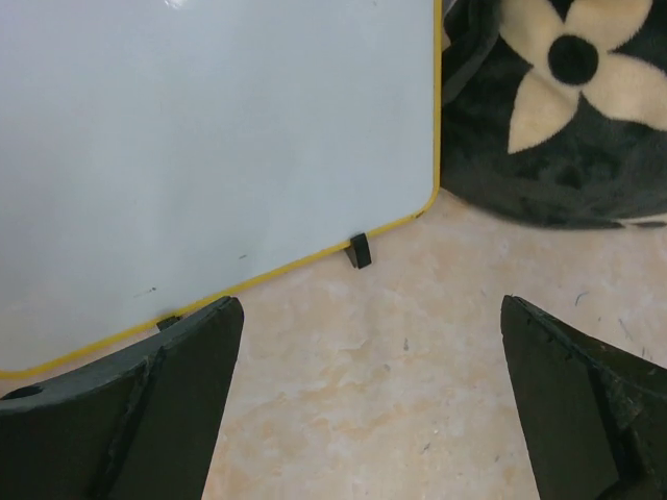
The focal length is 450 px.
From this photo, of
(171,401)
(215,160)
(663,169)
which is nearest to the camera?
(171,401)

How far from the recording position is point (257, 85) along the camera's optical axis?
0.904 ft

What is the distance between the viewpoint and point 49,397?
7.0cm

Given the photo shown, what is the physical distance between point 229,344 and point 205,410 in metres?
0.023

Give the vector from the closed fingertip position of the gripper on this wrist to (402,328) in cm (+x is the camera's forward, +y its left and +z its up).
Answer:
(23.4, -4.7, -4.8)

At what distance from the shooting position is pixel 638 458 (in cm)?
6.9

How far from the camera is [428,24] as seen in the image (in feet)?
0.983

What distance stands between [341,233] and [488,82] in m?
0.161

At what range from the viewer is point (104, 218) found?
278 mm

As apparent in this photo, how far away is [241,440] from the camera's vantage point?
13.16 inches

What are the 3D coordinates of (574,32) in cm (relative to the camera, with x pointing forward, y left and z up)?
(27.2, -15.3, 13.8)

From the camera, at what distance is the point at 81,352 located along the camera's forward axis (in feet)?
1.051

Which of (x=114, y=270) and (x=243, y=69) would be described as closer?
(x=243, y=69)

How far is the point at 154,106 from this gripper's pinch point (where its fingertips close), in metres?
0.185

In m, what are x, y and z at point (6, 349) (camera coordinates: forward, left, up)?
(0.294, 0.202, -0.062)

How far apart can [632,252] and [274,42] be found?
415 millimetres

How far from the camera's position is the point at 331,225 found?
1.166 ft

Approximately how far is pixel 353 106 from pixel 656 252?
37.8 cm

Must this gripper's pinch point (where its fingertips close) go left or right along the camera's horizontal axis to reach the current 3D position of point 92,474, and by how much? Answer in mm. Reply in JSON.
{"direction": "left", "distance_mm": 50}

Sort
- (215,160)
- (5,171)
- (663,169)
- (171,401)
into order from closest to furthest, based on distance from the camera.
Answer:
(171,401)
(5,171)
(215,160)
(663,169)

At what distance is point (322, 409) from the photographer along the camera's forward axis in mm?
349

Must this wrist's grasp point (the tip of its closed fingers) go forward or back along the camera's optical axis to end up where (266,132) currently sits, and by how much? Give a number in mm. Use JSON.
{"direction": "forward", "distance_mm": 144}

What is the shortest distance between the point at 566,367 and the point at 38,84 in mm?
261

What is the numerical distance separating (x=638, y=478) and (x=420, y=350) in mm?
313

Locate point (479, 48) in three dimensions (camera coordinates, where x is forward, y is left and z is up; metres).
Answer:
(0.309, -0.104, 0.142)

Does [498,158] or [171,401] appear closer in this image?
[171,401]

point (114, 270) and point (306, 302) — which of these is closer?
point (114, 270)
